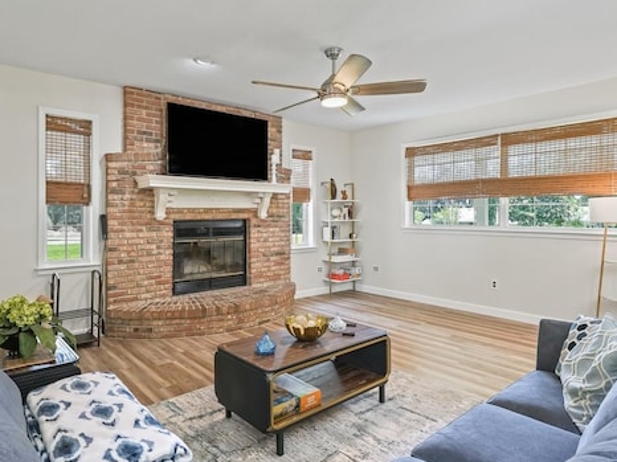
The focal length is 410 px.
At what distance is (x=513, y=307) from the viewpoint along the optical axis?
5149 millimetres

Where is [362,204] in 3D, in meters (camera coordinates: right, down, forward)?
(0.85, -0.44, 6.77)

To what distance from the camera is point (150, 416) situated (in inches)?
65.2

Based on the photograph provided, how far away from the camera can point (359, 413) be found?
2706mm

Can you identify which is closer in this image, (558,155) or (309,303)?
(558,155)

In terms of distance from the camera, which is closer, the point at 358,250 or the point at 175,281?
the point at 175,281

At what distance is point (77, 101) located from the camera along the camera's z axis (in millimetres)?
4058

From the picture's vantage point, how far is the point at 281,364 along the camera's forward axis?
2.28m

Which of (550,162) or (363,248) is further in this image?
(363,248)

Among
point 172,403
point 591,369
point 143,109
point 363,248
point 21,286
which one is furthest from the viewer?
point 363,248

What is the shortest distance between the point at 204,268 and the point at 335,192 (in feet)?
8.38

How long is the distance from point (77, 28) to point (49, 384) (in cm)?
252

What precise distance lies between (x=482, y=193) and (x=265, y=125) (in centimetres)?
295

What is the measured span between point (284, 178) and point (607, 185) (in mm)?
3703

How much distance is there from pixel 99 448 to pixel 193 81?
3.65m

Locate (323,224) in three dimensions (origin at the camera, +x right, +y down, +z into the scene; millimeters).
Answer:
(222, -113, 6592)

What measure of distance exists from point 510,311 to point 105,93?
5325 millimetres

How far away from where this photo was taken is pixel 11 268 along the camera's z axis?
146 inches

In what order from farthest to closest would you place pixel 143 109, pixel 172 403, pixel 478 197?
pixel 478 197
pixel 143 109
pixel 172 403

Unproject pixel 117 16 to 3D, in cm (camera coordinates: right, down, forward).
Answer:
(-136, -152, 275)

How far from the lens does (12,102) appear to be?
12.0ft

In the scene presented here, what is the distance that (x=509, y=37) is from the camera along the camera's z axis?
3.30 meters

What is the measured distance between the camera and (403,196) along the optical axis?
245 inches
